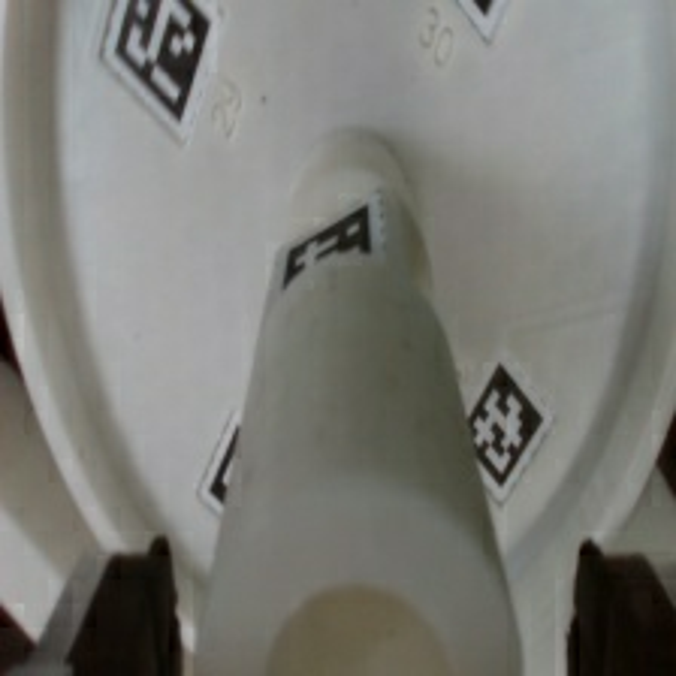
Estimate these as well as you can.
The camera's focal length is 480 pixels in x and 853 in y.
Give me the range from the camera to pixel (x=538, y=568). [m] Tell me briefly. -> Roughly 0.171 m from the viewpoint.
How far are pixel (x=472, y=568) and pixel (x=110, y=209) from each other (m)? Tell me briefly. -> Around 0.129 m, point to point.
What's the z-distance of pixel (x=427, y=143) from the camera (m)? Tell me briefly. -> The camera is 0.140 m from pixel (x=427, y=143).
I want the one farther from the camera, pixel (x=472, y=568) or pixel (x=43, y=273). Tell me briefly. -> Pixel (x=43, y=273) is further away.
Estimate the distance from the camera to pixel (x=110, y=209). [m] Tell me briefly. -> 0.146 m or so.
